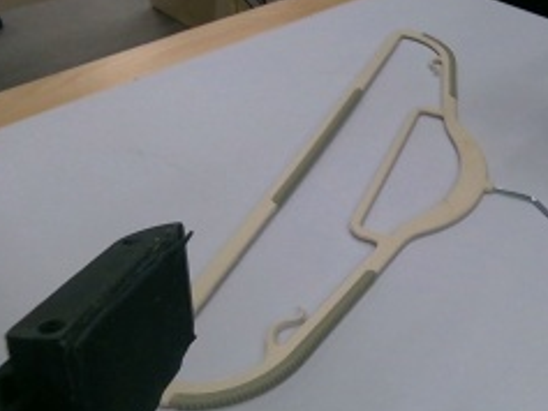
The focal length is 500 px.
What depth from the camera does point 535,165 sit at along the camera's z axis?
33.5 centimetres

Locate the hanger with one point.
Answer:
(366, 185)

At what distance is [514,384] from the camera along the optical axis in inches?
8.59

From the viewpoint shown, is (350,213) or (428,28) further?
(428,28)

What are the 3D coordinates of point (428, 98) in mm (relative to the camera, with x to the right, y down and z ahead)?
(129, -90, 407)

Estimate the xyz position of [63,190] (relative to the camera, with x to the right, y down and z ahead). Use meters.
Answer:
(-0.133, -0.009, 0.345)

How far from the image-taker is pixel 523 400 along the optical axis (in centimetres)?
21.2

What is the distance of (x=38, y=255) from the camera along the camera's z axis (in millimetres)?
304

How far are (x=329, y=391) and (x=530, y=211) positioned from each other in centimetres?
17.7

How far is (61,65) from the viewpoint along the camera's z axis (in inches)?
70.27

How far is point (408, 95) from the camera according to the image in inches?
16.17

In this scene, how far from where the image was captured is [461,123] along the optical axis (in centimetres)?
37.7

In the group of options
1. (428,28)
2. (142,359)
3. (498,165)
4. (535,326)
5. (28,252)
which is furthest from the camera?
(428,28)

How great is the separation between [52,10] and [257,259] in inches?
85.77

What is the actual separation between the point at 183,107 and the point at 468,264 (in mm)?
254

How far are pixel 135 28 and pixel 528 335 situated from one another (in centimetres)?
199.0

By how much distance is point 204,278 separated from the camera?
27.9cm

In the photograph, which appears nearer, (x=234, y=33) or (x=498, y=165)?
(x=498, y=165)
